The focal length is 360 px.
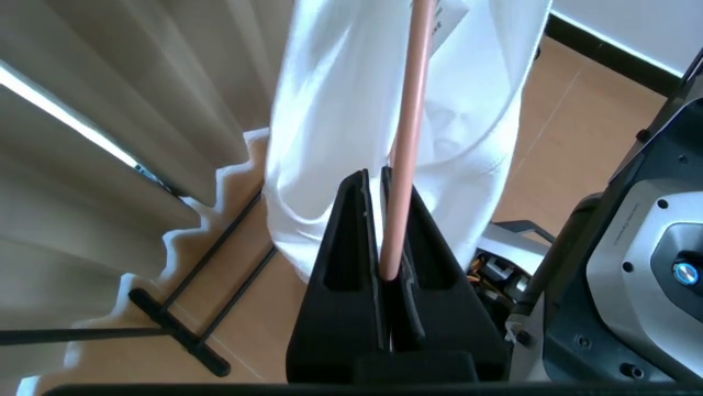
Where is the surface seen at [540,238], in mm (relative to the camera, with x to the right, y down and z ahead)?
(545, 111, 1002)

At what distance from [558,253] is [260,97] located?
0.928 m

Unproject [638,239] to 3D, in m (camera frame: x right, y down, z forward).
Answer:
(0.229, 0.032, 0.278)

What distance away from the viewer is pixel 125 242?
953 mm

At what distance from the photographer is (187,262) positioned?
1170 mm

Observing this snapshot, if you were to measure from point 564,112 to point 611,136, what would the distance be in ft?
0.584

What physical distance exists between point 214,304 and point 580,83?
5.025ft

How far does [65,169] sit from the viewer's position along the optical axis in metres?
0.704

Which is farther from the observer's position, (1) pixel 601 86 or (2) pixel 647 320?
(1) pixel 601 86

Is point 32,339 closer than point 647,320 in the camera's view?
No

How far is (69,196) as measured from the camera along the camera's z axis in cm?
75.3

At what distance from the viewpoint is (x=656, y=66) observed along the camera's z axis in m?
1.293

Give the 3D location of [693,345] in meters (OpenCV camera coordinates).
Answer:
(0.238, 0.101, 0.243)

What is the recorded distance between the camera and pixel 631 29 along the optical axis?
1.277m

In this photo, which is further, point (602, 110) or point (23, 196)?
point (602, 110)

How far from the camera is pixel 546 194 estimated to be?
1.197m

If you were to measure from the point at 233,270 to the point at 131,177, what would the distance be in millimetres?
446

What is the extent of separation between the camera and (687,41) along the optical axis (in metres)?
1.210

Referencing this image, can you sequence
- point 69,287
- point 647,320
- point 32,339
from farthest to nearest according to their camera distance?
point 69,287 > point 32,339 > point 647,320

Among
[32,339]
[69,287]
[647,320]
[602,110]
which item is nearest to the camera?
[647,320]

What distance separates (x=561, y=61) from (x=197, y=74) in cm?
133.5

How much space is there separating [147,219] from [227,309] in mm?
362

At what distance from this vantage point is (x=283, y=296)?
3.714 ft
